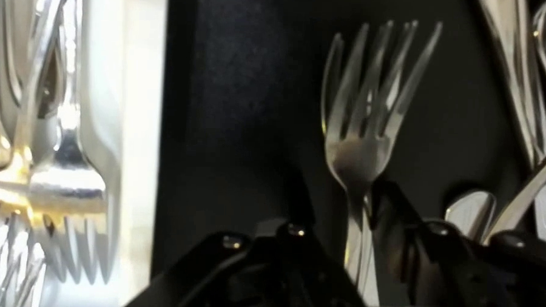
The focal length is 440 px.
### Figure out whether point column 429, row 131 or the white tray @ column 139, row 135 is nearer the camera.
The white tray @ column 139, row 135.

### How much distance separates the camera from point column 117, row 157? (Unit: inches) Spell it out.
Six inches.

### Depth of point column 361, row 78 from the viewer? (Unit: inches) Spell it out.
Six inches.

### What depth would a depth sensor at the camera report for the fork @ column 358, row 159? (Unit: inches) Spell it out.
Six inches.

### depth from camera for the black table @ column 239, row 93
(Unit: inches) Spell it out.
Six inches.

### Please tell me the depth of point column 421, row 83 as seen from the camera. (Unit: inches) Spell it out.
Six inches.

### Is point column 144, row 87 in excess of 4 inches from the lens?
Yes.

